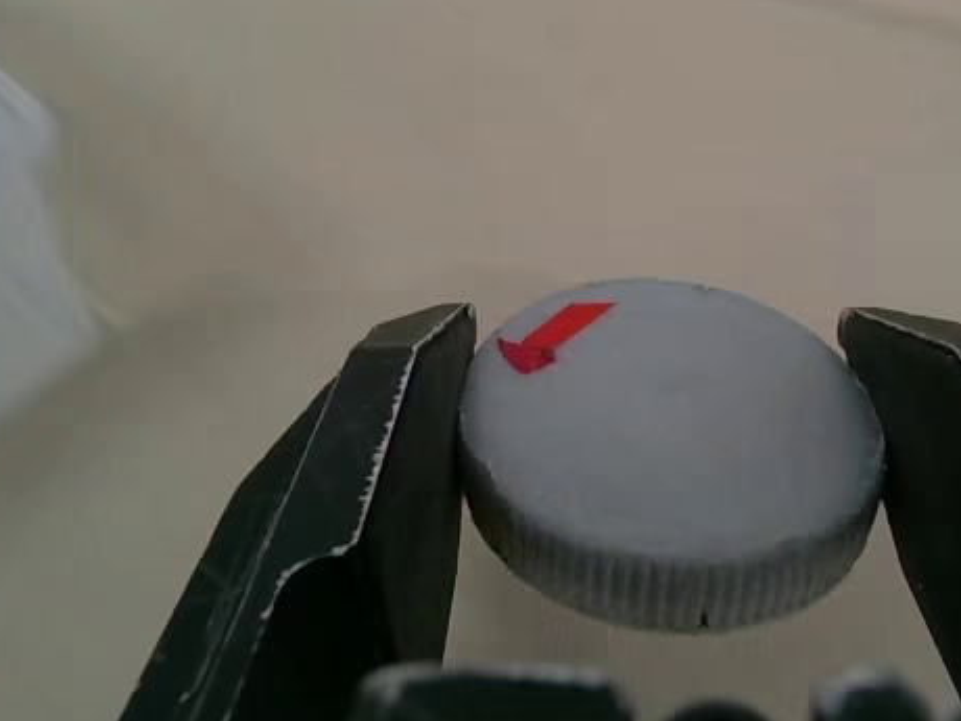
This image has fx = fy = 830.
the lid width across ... 4.3 cm.
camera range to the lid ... 8.2 cm.
